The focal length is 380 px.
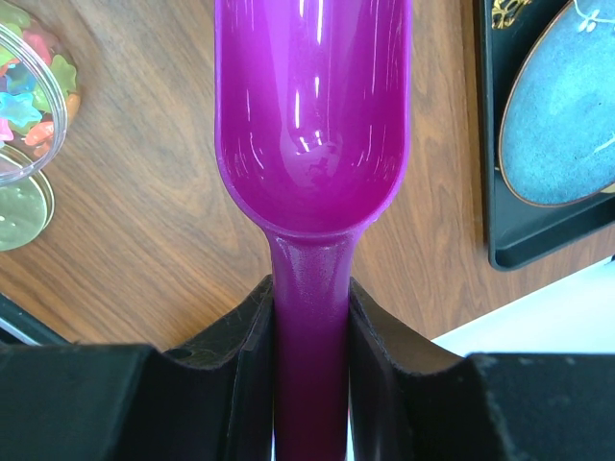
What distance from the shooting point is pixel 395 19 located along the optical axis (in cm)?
11.0

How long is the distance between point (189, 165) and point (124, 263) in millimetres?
105

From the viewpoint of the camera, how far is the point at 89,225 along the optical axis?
0.929 feet

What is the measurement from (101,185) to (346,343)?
0.237 metres

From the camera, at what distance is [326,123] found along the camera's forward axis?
0.394ft

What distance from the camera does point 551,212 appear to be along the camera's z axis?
0.426m

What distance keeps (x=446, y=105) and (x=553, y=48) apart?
0.087m

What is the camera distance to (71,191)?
26.5cm

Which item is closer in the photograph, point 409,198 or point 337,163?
point 337,163

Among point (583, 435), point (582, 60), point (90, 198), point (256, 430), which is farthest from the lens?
point (582, 60)

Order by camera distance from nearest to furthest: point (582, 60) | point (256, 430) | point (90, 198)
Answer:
point (256, 430), point (90, 198), point (582, 60)

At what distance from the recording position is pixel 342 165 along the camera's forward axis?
0.120m

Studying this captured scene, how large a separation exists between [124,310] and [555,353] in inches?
14.46

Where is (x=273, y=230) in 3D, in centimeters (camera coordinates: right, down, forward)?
(-1.1, -0.2, 10.3)

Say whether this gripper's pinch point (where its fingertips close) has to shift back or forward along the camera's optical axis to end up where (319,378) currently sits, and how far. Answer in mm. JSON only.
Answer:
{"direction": "back", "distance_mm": 43}

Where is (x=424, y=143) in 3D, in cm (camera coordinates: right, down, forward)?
(9.4, -8.0, 32.5)

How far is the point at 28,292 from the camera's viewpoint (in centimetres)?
30.2

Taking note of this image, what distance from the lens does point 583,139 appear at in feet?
1.173

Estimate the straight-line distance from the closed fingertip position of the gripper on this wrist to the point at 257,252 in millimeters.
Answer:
201

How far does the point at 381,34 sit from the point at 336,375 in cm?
10.2

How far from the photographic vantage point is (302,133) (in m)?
0.121

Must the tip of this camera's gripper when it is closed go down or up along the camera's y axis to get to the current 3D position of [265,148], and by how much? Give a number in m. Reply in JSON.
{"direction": "up", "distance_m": 0.046}

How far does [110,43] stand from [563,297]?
0.644m

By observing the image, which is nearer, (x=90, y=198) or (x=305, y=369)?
(x=305, y=369)

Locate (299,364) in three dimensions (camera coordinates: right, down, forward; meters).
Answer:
(-0.004, 0.036, 0.106)

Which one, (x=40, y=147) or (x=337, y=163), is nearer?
(x=337, y=163)

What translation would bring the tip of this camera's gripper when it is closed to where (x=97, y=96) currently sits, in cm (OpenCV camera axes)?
(-13.6, -10.6, 8.6)
